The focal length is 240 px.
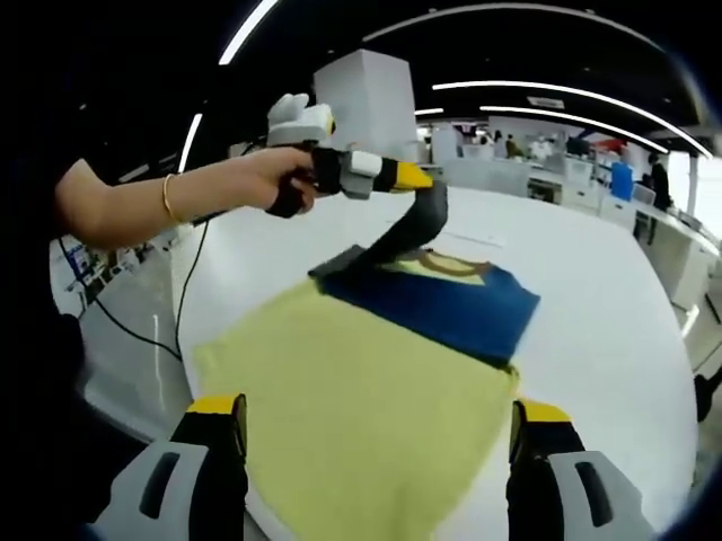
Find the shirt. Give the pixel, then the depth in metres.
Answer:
(372, 383), 0.231 metres

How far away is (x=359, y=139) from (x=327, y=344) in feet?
10.643

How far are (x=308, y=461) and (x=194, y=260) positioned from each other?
0.818m

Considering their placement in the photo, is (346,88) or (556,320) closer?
(556,320)

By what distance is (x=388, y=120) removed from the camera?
2.714m

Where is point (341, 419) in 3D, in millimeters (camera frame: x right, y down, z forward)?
(-30, 122, 199)

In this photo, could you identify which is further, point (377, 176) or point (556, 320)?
point (556, 320)

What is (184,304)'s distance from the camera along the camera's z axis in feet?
1.404

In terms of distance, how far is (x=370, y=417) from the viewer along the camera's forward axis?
0.198 meters

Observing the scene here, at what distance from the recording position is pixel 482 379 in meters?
0.213

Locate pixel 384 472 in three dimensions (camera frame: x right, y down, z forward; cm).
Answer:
(0.9, 14.5, 14.9)

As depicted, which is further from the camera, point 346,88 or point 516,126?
point 516,126

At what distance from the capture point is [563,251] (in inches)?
15.82

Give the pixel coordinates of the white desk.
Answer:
[609,304]

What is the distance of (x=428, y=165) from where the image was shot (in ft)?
8.194

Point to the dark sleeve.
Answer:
(412, 231)

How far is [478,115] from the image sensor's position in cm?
426.2

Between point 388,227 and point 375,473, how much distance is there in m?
0.556

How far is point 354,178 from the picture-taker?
0.211 m

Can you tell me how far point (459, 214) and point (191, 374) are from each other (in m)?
0.725
